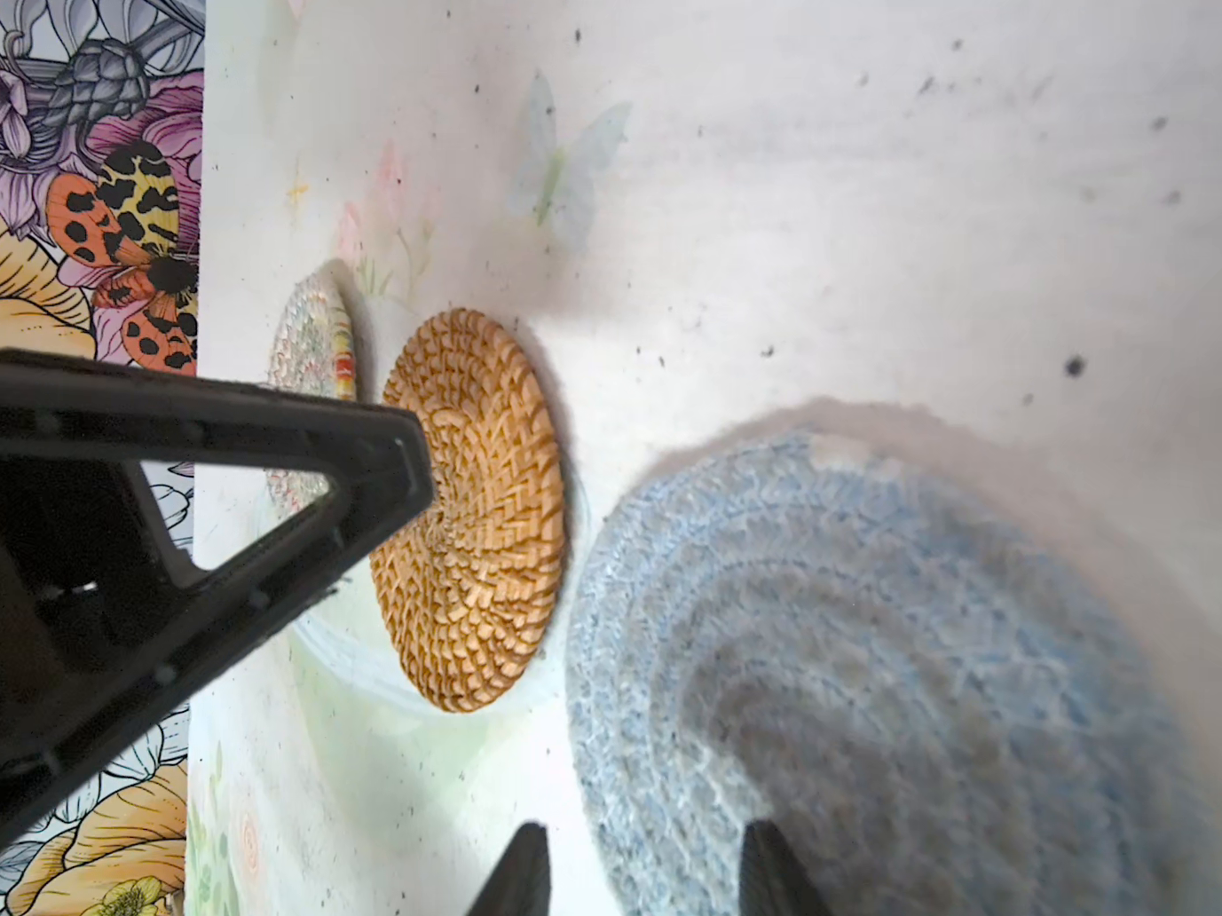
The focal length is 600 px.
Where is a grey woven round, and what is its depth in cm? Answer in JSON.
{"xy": [839, 662], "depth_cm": 9.0}
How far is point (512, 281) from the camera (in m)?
0.157
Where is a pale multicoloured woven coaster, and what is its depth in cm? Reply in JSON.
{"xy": [313, 362], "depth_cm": 24.0}
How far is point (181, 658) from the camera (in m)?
0.090
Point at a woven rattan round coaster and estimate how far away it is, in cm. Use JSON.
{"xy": [467, 573], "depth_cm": 16.5}
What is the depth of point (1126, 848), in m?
0.068
